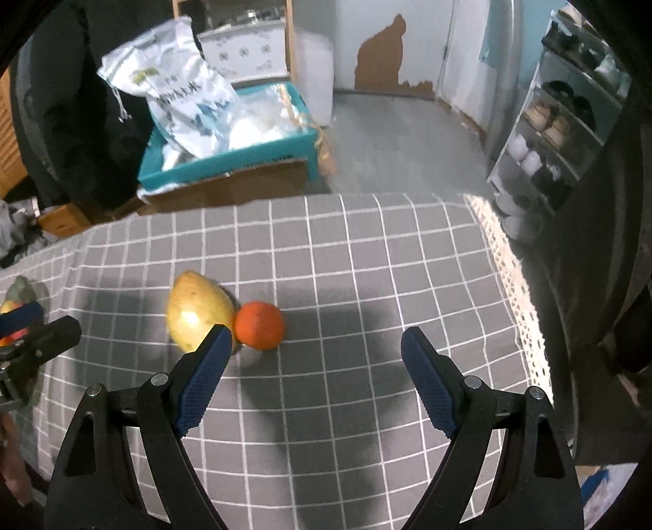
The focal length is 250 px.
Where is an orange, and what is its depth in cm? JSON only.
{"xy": [259, 321], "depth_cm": 19.9}
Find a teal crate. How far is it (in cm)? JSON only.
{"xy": [295, 146], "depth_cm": 41.2}
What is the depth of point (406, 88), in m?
1.257
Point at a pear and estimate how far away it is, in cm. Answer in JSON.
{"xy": [198, 304], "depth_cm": 18.3}
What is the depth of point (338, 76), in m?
1.185
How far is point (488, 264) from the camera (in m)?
0.235
